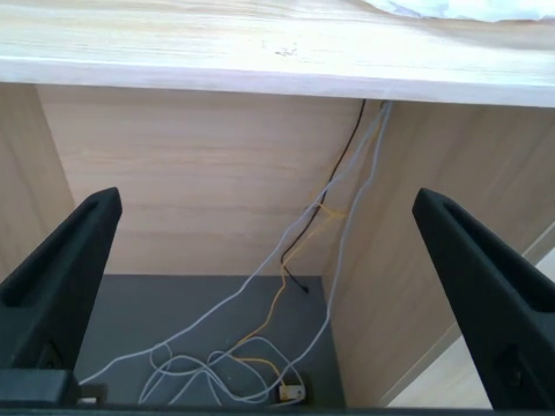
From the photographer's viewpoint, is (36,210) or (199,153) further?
(199,153)

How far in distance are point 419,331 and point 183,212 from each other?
2.028 ft

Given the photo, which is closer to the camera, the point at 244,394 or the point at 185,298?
the point at 244,394

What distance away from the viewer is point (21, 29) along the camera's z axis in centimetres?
27.4

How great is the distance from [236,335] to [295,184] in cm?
47.0

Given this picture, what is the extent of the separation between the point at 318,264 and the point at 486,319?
44.06 inches

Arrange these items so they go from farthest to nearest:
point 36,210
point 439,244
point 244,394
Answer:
point 244,394
point 36,210
point 439,244

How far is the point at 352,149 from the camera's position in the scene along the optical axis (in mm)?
891

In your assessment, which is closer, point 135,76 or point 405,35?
point 135,76

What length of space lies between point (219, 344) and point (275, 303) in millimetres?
211

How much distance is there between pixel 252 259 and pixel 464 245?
3.562ft

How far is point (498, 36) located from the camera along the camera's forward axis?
1.056 ft

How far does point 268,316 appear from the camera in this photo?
113.6 centimetres

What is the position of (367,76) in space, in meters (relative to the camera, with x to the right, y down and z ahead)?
(0.062, -0.093, 0.279)

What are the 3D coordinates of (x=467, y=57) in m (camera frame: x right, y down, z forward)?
(0.140, -0.112, 0.301)

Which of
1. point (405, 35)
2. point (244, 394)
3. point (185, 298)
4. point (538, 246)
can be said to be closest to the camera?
point (405, 35)

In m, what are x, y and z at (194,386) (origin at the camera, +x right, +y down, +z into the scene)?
(-0.221, 0.473, 0.988)

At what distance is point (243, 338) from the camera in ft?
3.56

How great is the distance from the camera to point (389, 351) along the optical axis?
824 millimetres

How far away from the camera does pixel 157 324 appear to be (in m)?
1.06

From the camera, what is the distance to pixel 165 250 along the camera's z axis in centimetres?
110.8

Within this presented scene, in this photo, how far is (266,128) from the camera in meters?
0.84

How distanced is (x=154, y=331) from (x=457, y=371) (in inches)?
29.58
